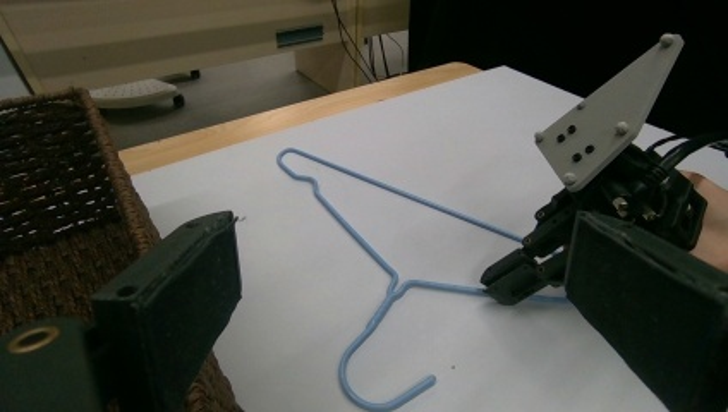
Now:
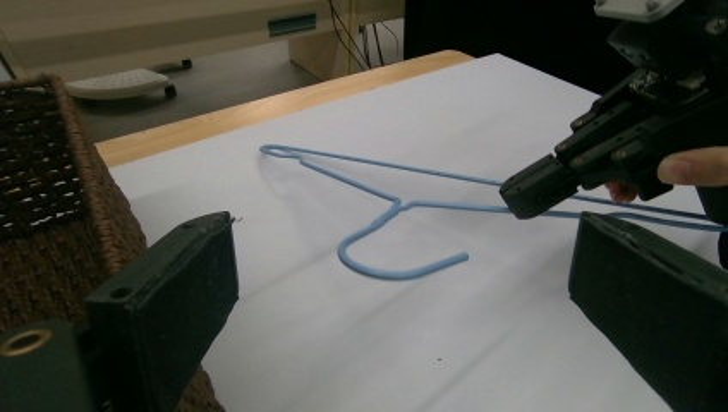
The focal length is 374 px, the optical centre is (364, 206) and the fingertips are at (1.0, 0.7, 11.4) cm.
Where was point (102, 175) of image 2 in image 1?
[130, 185]
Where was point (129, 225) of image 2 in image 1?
[153, 233]
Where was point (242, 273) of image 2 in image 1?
[245, 273]
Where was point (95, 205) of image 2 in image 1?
[130, 214]
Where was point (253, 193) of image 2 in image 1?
[265, 203]
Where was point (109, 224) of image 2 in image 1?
[143, 232]
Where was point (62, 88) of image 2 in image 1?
[90, 101]
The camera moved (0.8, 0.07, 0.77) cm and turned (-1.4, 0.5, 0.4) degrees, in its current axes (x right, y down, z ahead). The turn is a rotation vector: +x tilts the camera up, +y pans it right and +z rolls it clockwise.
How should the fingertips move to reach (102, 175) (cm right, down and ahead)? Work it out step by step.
Match in image 1: (130, 185)
Lens distortion: small
Corrected for the turn = (130, 185) rotated by (1.4, -0.5, -0.4) degrees = (125, 177)
Parallax in x = 125 - 102 = 23 px
Pixels from centre = 125 - 364 = -239 px
Depth = (focal length × move right - pixels from centre × move ahead) / parallax = (374 × 0.8 - (-239) × 0.77) / 23 = (299.2 - (-184.03)) / 23 = 483.23 / 23 = 21.0 cm
Right of the camera ≈ -14.9 cm
Down from the camera ≈ -1.7 cm
Offset = (right, down, depth) - fingertips = (-14.9, -1.7, 21.0) - (1.0, 0.7, 11.4) = (-15.9, -2.4, 9.6) cm
Between the fingers? no
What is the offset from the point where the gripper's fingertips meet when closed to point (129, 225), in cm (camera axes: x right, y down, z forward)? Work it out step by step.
Match in image 1: (153, 233)
Lens distortion: small
Corrected for the turn = (153, 233) rotated by (1.4, -0.5, -0.4) degrees = (149, 225)
Parallax in x = 149 - 129 = 20 px
Pixels from centre = 149 - 364 = -215 px
Depth = (focal length × move right - pixels from centre × move ahead) / parallax = (374 × 0.8 - (-215) × 0.77) / 20 = (299.2 - (-165.55)) / 20 = 464.75 / 20 = 23.2 cm
Right of the camera = (x - centre x) × depth / focal length = (129 - 364) × 23.2 / 374 = -14.6 cm
Down from the camera = (y - centre y) × depth / focal length = (225 - 206) × 23.2 / 374 = 1.2 cm
Offset = (right, down, depth) - fingertips = (-14.6, 1.2, 23.2) - (1.0, 0.7, 11.4) = (-15.6, 0.5, 11.8) cm
Between the fingers? no
